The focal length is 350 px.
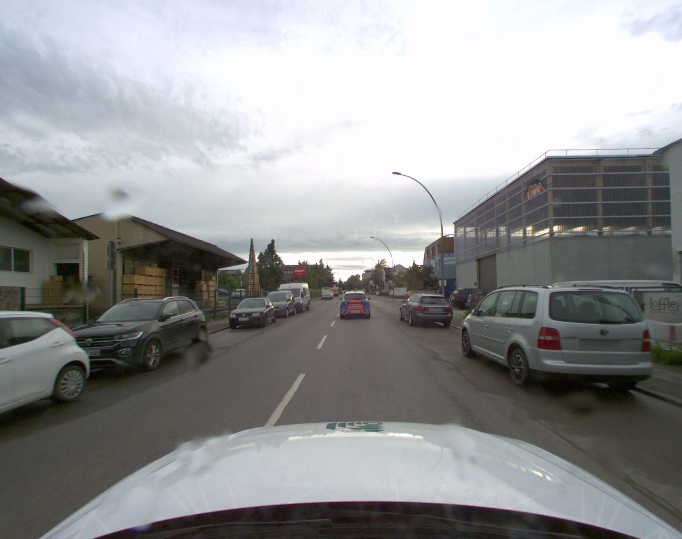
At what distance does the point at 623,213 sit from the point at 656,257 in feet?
15.1

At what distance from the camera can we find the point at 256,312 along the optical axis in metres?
16.5

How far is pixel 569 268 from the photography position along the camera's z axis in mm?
28468

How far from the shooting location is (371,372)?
6281 millimetres

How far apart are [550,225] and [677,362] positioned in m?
25.4

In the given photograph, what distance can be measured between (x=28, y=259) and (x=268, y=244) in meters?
31.2

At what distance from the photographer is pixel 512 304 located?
592 cm

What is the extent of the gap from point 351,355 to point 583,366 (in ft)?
15.2

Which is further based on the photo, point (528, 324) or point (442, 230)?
point (442, 230)

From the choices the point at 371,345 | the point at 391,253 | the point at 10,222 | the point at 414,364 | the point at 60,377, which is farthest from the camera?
the point at 391,253

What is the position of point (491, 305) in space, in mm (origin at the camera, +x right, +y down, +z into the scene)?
(3004, 705, 6810)

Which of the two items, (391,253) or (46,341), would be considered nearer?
(46,341)

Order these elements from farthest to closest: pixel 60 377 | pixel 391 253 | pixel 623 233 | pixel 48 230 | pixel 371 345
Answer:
1. pixel 391 253
2. pixel 623 233
3. pixel 48 230
4. pixel 371 345
5. pixel 60 377

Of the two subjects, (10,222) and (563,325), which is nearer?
(563,325)

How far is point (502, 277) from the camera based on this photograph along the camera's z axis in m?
38.3

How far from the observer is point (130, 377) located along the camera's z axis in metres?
6.92

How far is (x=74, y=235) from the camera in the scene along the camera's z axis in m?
20.6

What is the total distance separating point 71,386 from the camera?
5.42 metres

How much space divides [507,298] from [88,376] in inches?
287

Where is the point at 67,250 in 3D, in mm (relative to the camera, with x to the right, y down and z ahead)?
(-15887, -1051, 20841)

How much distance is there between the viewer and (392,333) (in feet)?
40.5

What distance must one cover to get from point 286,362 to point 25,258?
21.3m

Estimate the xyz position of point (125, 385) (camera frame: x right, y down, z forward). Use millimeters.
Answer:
(-3907, 2082, 6340)
